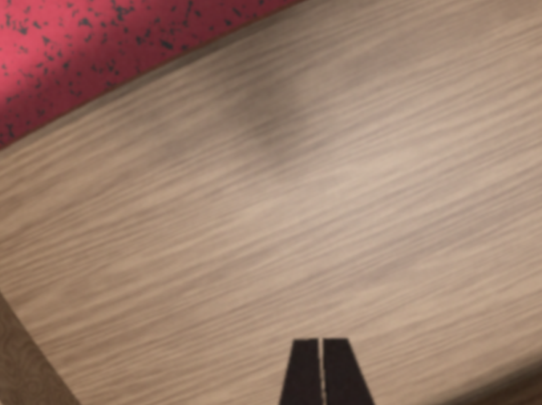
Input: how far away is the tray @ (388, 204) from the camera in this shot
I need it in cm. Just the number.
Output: 20.7
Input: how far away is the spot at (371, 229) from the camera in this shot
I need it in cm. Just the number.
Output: 21.1
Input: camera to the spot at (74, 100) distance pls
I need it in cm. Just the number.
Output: 19.8
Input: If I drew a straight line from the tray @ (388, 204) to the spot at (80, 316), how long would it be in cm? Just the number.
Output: 13.3
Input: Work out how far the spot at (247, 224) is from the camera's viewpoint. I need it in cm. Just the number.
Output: 21.1
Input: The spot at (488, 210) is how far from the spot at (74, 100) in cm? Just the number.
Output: 15.9
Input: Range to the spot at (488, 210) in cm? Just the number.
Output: 20.8
